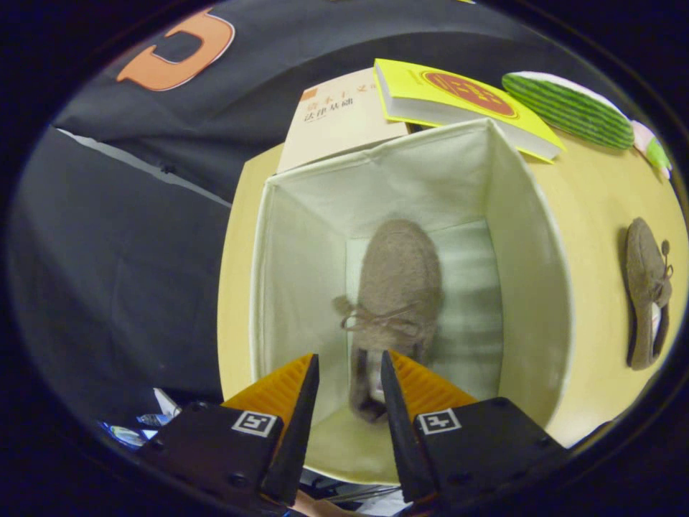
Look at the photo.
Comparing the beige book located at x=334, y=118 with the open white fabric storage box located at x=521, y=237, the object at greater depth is the beige book.
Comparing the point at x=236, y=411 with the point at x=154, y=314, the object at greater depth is the point at x=154, y=314.
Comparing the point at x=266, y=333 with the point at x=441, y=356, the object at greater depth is the point at x=441, y=356.
